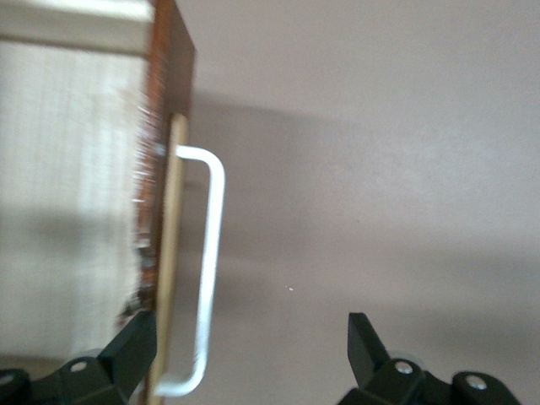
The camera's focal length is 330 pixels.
Along its own axes, the gripper should go toward the handle @ (171, 386) by 5.7cm to the left and 6.2cm down.
The fingertips would come level with the handle @ (171, 386) after a forward move of 4.7cm.
